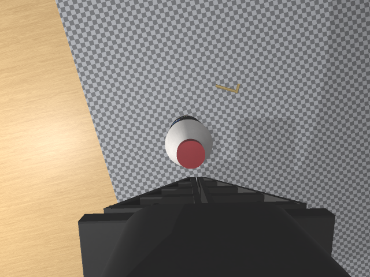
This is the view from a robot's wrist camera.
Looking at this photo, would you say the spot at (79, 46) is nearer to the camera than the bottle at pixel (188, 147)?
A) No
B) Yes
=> A
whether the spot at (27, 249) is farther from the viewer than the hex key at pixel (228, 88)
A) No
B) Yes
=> B
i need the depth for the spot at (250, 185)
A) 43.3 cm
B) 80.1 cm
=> A
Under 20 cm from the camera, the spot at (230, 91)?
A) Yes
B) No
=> B
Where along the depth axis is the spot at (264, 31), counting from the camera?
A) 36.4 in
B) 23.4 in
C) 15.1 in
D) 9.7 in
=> C
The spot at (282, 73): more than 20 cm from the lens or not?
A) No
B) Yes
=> B
